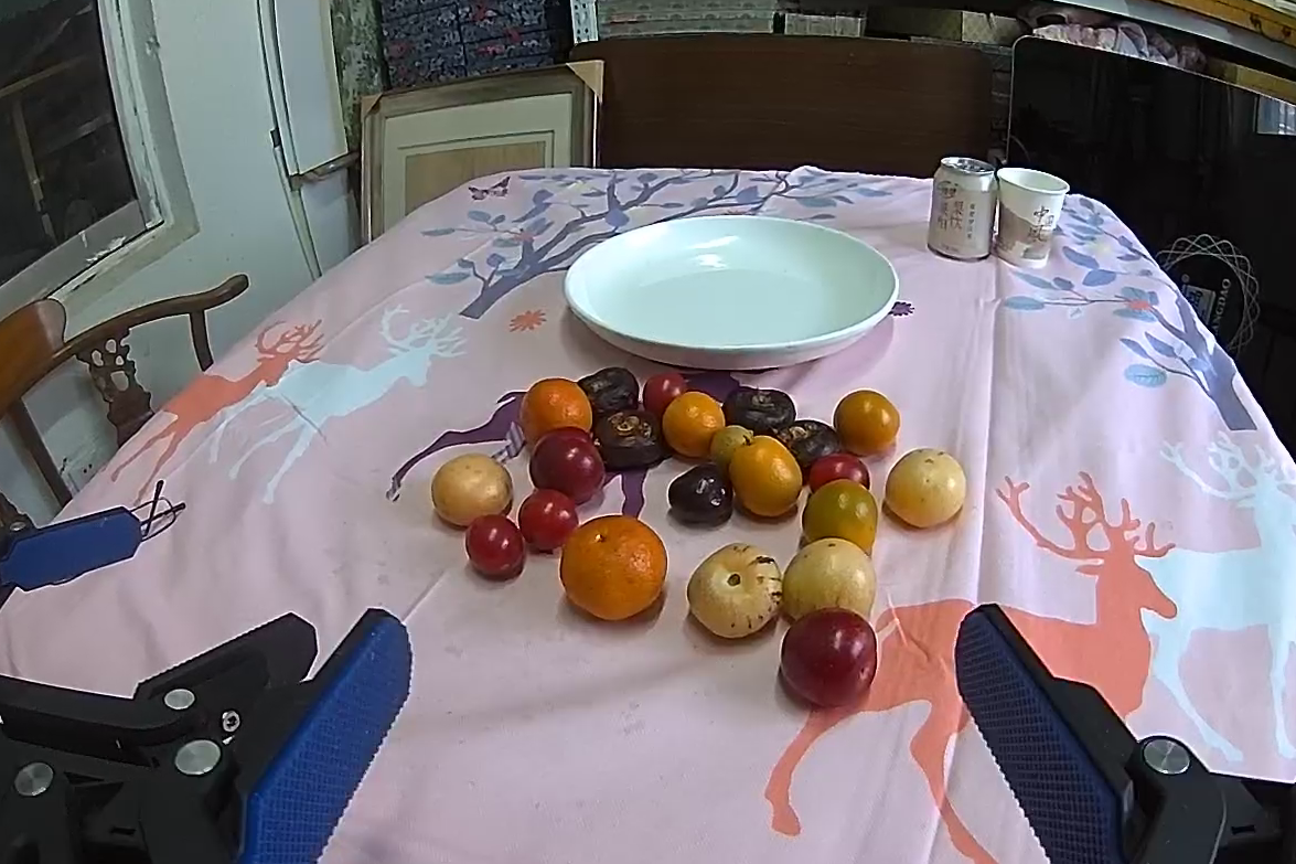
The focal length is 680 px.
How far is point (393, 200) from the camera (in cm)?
156.6
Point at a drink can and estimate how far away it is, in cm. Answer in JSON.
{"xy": [965, 190], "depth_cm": 56.9}
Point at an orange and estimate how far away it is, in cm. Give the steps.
Location: (616, 564)
Opposite edges: (559, 568), (665, 568)
Size in the image = 665 - 559 = 106 px
Actual size ≈ 4.8 cm
Depth = focal length × actual size / size in the image = 680 × 4.8 / 106 = 30.8 cm
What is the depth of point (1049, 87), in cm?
102.8
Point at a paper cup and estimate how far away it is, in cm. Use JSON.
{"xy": [1032, 195], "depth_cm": 54.3}
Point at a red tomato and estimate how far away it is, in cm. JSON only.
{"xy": [548, 519], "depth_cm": 33.6}
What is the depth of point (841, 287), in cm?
52.9
